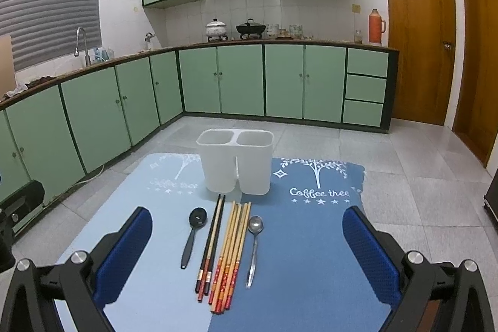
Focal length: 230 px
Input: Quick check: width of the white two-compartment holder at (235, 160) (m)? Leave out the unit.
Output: 0.144
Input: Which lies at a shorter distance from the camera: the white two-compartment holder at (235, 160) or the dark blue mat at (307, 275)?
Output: dark blue mat
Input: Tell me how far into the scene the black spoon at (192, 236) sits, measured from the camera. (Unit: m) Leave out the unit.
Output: 0.382
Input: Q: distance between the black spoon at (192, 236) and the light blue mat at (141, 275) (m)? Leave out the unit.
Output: 0.118
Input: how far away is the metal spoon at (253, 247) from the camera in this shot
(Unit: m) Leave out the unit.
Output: 0.361
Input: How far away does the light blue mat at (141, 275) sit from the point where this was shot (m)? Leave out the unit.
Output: 0.305
